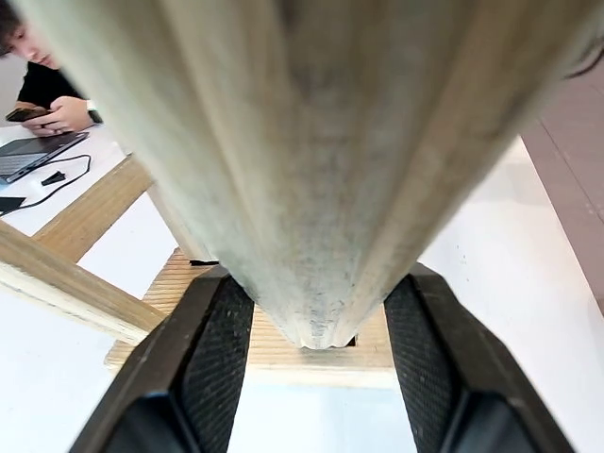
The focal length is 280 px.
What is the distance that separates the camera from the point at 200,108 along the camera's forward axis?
36 mm

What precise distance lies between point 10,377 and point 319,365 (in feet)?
0.99

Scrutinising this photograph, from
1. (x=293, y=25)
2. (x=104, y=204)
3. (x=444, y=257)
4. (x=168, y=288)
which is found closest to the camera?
(x=293, y=25)

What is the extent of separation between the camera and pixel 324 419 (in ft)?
0.66

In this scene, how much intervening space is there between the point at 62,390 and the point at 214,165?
31.6cm

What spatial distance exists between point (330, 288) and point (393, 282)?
0.66 inches

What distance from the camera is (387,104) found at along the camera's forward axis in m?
0.04

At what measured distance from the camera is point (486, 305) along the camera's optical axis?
0.804 feet

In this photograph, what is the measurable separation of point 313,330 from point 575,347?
0.755 ft

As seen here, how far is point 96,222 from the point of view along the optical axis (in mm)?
145

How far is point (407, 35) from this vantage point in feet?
0.10

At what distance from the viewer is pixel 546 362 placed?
8.09 inches

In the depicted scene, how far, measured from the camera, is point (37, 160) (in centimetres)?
63.4

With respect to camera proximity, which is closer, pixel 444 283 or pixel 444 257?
pixel 444 283

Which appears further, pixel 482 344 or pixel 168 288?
pixel 168 288

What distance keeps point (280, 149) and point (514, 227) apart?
340 millimetres

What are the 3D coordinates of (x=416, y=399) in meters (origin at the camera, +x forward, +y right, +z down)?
(0.069, 0.025, 0.037)

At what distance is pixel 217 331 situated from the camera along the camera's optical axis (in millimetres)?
65

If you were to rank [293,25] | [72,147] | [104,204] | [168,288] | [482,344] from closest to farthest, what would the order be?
[293,25], [482,344], [104,204], [168,288], [72,147]

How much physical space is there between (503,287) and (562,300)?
1.71 inches

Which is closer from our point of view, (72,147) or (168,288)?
(168,288)

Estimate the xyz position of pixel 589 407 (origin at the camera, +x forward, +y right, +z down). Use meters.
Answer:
(0.181, 0.182, 0.106)

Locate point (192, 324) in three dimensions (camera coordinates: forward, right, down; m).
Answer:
(0.061, -0.025, 0.017)
